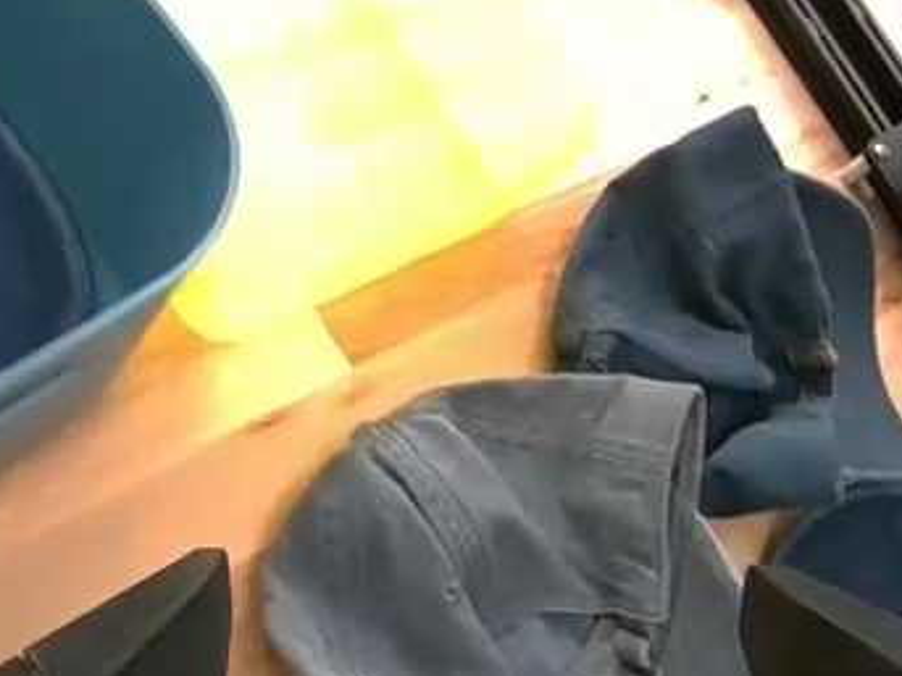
Input: Suppose the photo fades out column by column, beginning on the right. Is the blue denim hat at (x=716, y=293) gone before the middle of the picture?
Output: Yes.
Input: Would panning the wrist camera slightly left bring the teal bin at (x=67, y=46) nearer the image centre?
Output: Yes.
